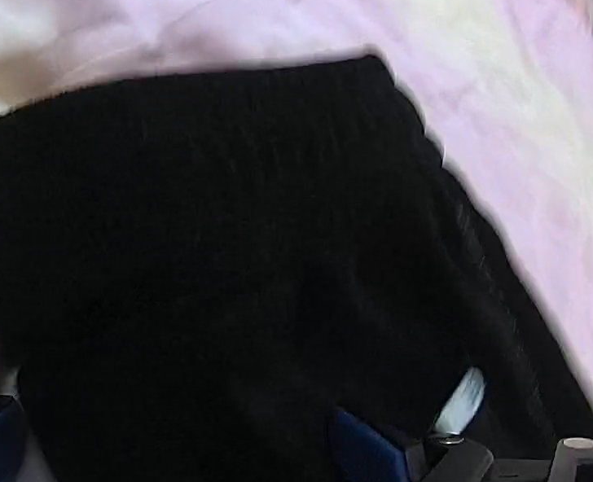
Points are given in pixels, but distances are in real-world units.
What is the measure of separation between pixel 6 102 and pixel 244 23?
0.131 meters

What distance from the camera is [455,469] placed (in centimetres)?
9.3

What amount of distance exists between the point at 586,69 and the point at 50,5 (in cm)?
69.5

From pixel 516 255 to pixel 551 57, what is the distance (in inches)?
14.13

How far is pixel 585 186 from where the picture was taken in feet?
1.616

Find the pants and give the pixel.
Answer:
[214, 251]

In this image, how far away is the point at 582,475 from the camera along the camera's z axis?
89mm

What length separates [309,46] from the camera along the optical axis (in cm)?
28.8

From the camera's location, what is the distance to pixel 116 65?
0.631ft

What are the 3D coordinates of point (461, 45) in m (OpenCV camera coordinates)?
(0.131, -0.148, 0.438)

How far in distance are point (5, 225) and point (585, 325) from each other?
38.4cm

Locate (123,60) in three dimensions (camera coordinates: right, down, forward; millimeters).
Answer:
(-57, -62, 195)

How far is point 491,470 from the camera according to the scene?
0.310 ft

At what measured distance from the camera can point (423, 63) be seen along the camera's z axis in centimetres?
37.5

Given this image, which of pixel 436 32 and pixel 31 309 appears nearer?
pixel 31 309

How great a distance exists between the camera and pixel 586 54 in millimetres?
715
